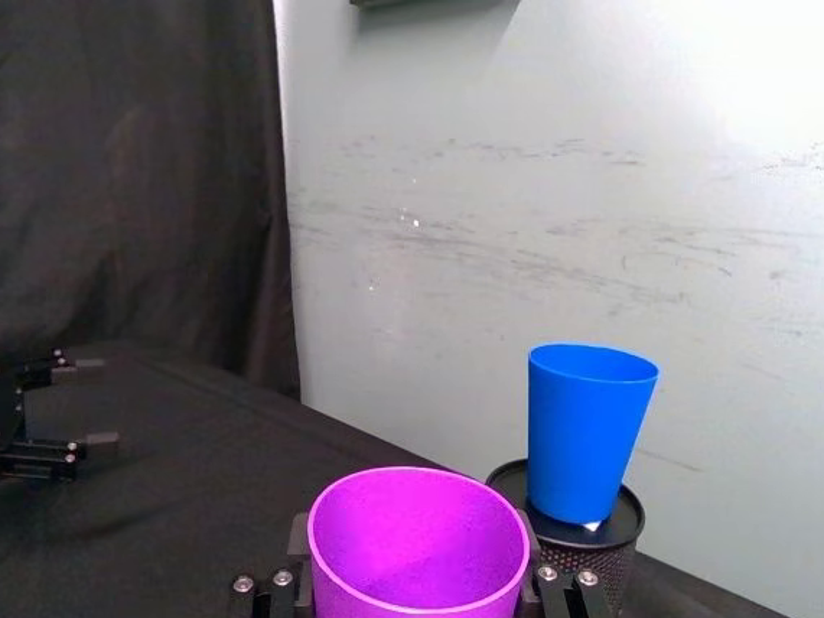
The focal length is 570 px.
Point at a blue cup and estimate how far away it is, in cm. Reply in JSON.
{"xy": [589, 390], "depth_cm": 26.1}
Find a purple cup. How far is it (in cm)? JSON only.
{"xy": [419, 549], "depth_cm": 16.0}
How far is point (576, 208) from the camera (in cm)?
66.4
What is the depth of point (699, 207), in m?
0.575
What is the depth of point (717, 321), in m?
0.586
